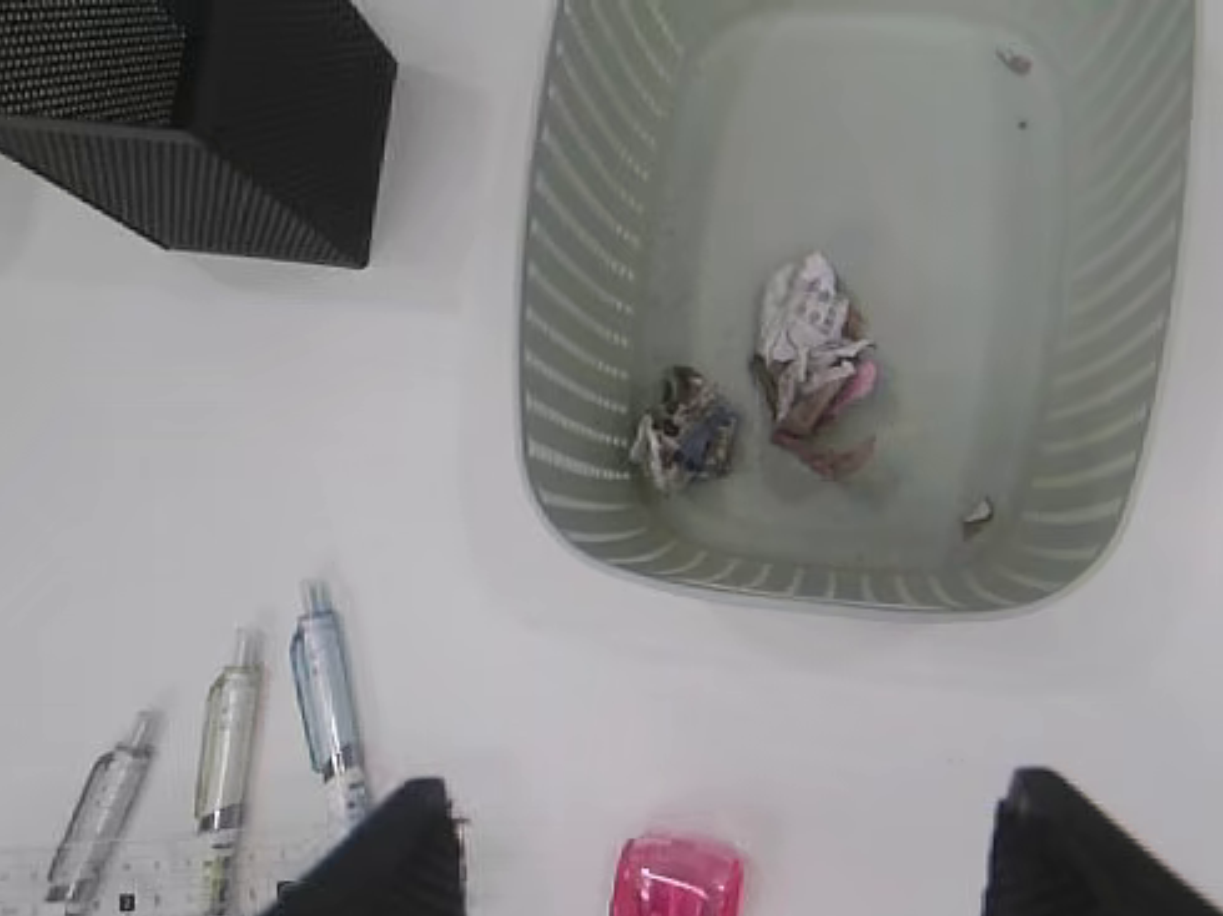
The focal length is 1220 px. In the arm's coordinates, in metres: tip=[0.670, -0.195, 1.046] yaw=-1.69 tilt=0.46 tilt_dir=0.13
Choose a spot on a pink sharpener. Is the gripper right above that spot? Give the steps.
Pink sharpener: at (677, 884)
Going straight down, the gripper lands at: (802, 649)
Error right in the picture ≈ -0.036 m
Error up in the picture ≈ -0.068 m
Picture right, in the arm's axes = (cos(yaw), sin(yaw)) = (cos(-1.69), sin(-1.69)) = (-0.119, -0.993)
Picture up, in the arm's axes = (-sin(yaw), cos(yaw)) = (0.993, -0.119)
Move = error right × picture right + error up × picture up = -0.036 × (-0.119, -0.993) + (-0.068) × (0.993, -0.119) = (-0.063, 0.044) m
Goal = tip + move = (0.670, -0.195) + (-0.063, 0.044) = (0.607, -0.151) m
Distance to move = √((-0.063)² + 0.044²) = 0.077 m
Lined up (within 0.02 m)? 0.077 ≥ 0.02, so no
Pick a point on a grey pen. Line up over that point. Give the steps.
Grey pen: at (116, 779)
Going straight down, the gripper lands at: (802, 649)
Error right in the picture ≈ -0.215 m
Error up in the picture ≈ -0.041 m
Picture right, in the arm's axes = (cos(yaw), sin(yaw)) = (cos(-1.69), sin(-1.69)) = (-0.119, -0.993)
Picture up, in the arm's axes = (-sin(yaw), cos(yaw)) = (0.993, -0.119)
Move = error right × picture right + error up × picture up = -0.215 × (-0.119, -0.993) + (-0.041) × (0.993, -0.119) = (-0.015, 0.218) m
Goal = tip + move = (0.670, -0.195) + (-0.015, 0.218) = (0.655, 0.023) m
Distance to move = √((-0.015)² + 0.218²) = 0.219 m
Lined up to begin with (within 0.02 m)? 0.219 ≥ 0.02, so no
